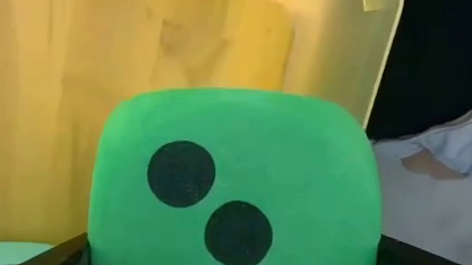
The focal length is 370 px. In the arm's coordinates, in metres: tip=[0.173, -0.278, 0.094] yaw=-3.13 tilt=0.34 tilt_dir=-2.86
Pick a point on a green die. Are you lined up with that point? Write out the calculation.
Green die: pixel (236, 211)
Where the gripper would land: (231, 245)
Gap right in the picture ≈ -0.004 m
Gap up in the picture ≈ 0.015 m
Picture right, in the arm's axes = (cos(yaw), sin(yaw)) = (cos(-3.13), sin(-3.13)) = (-1.000, -0.012)
Picture up, in the arm's axes = (-sin(yaw), cos(yaw)) = (0.012, -1.000)
Move = gap right · picture right + gap up · picture up = -0.004 · (-1.000, -0.012) + 0.015 · (0.012, -1.000) = (0.004, -0.015) m
Target = tip + move = (0.173, -0.278) + (0.004, -0.015) = (0.177, -0.293) m
Distance to move = √(0.004² + (-0.015)²) = 0.016 m
Lined up (within 0.02 m)? 0.016 < 0.02, so yes
